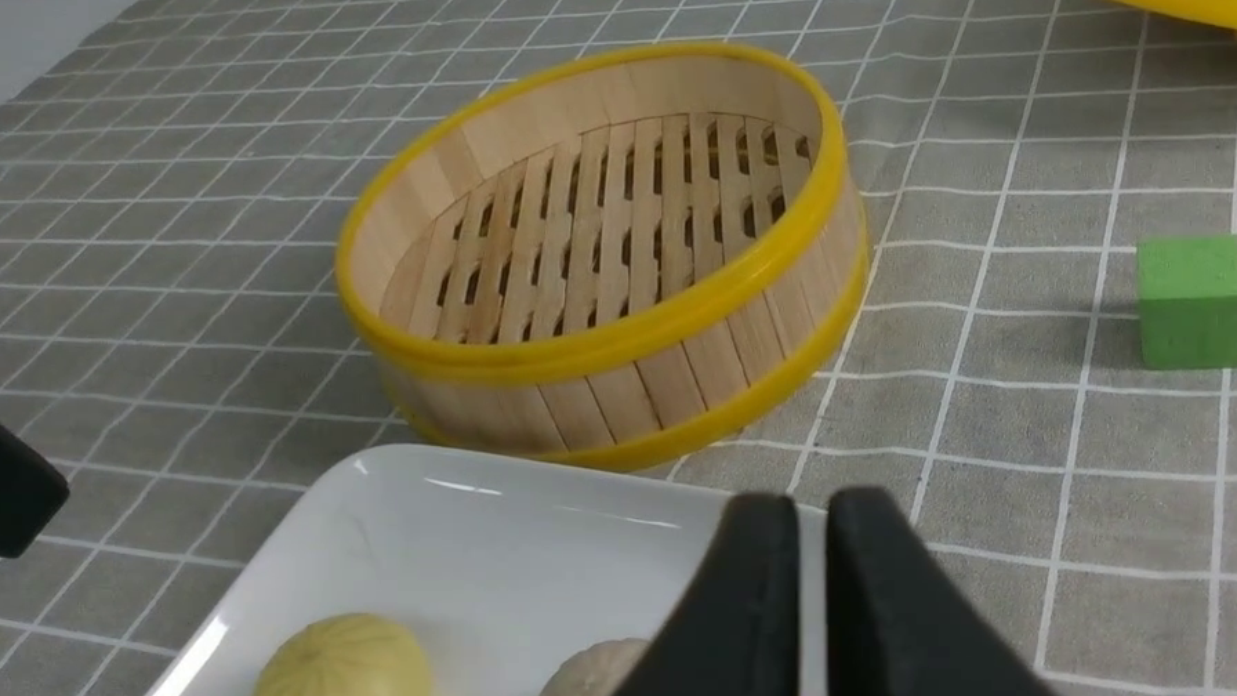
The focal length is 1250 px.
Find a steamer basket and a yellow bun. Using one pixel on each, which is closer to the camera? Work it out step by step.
Steamer basket: at (602, 253), depth ≈ 55.3 cm
Yellow bun: at (345, 684), depth ≈ 38.3 cm
Depths: 38.3 < 55.3
Closer to the camera: yellow bun
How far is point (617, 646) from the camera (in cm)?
37.5
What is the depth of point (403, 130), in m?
0.772
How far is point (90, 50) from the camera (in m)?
1.009
